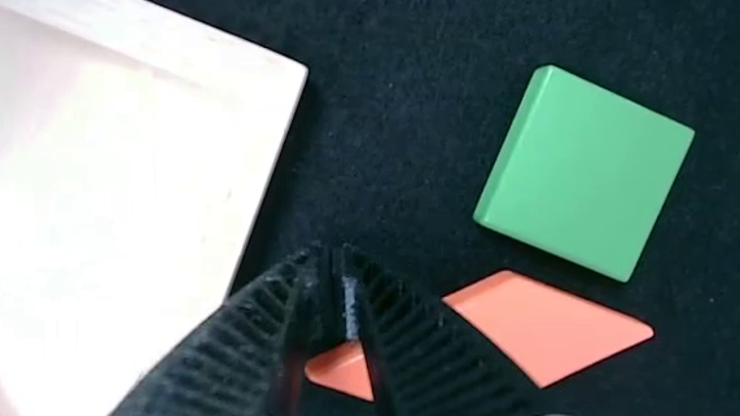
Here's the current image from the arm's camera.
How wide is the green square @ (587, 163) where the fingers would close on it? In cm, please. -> roughly 3.6 centimeters
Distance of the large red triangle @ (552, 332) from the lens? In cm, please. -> roughly 12.6 centimeters
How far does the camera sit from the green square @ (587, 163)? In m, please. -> roughly 0.123 meters
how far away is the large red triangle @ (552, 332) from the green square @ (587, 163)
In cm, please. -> roughly 3.7 centimeters
